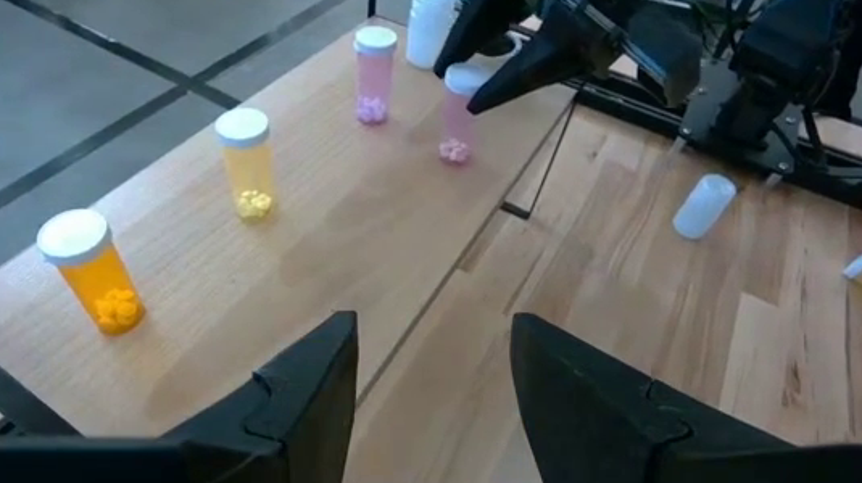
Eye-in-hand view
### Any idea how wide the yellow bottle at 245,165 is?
2.4 cm

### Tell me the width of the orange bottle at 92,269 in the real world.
2.4 cm

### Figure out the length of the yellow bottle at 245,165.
6.2 cm

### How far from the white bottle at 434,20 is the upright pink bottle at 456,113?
9.3 cm

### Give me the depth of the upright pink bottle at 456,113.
35.3 cm

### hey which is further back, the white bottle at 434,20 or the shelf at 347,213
the white bottle

